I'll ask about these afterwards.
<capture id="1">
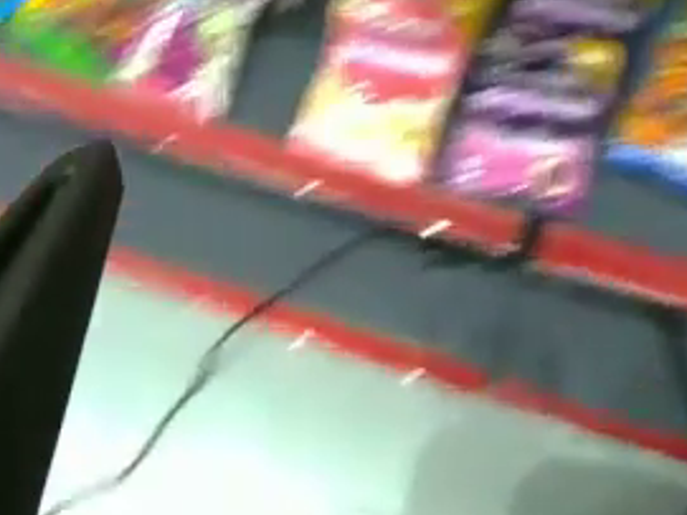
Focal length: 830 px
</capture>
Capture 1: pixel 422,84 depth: 64.3 centimeters
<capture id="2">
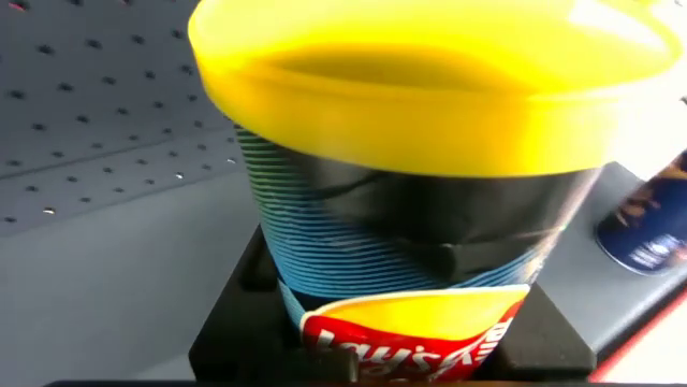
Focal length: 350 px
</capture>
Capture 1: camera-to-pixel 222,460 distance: 105.8 centimeters
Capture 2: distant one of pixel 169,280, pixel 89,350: pixel 169,280
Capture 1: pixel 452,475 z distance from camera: 101.8 centimeters
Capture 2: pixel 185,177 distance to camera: 31.2 centimeters
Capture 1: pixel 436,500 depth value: 101.5 centimeters
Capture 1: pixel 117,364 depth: 109.5 centimeters
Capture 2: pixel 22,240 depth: 26.4 centimeters
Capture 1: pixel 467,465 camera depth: 101.9 centimeters
